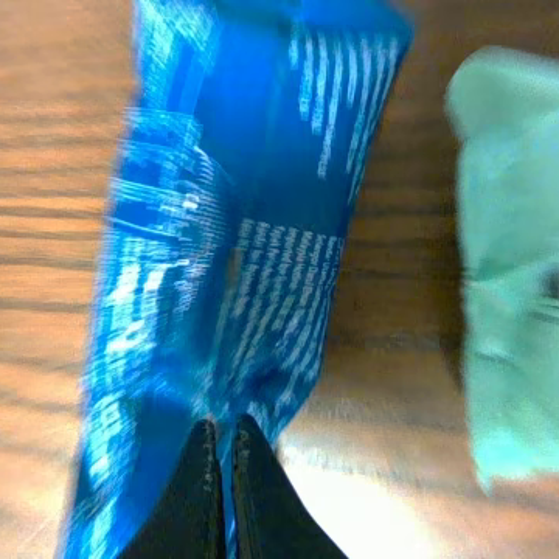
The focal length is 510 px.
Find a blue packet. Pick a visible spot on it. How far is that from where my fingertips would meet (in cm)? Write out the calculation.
Where the fingertips would meet: pixel (210, 462), depth ≈ 9.5 cm
Blue packet: pixel (266, 72), depth ≈ 12.3 cm
Forward = object depth − fingertip depth = 12.3 − 9.5 = 2.8 cm
Right of the fingertips ≈ 1.4 cm
Down from the fingertips ≈ -8.5 cm
Distance = √(forward² + right² + down²) = √(2.8² + 1.4² + (-8.5)²) = 9.1 cm
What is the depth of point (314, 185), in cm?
12.3
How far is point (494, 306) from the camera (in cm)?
9.8
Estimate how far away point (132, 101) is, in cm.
13.4
